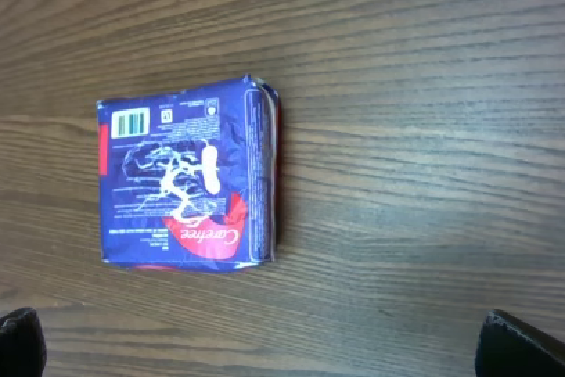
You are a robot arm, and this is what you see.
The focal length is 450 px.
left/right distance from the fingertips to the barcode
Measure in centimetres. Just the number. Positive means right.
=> -9.0
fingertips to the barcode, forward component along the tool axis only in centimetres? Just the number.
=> 22.7
